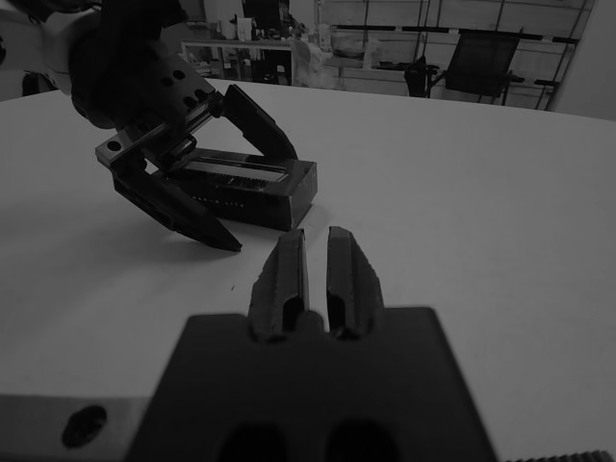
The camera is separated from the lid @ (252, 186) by 20.4 cm.
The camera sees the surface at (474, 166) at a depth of 32.5 cm.
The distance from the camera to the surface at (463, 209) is 24.5 cm.
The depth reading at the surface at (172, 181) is 21.9 cm.
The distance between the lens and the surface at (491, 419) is 11.1 cm.
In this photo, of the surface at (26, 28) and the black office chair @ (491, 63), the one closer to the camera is the surface at (26, 28).
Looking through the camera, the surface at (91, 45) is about 16.9 cm away.
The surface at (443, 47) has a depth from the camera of 215.9 cm.
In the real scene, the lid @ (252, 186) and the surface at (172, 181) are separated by 6.7 cm, point to point.
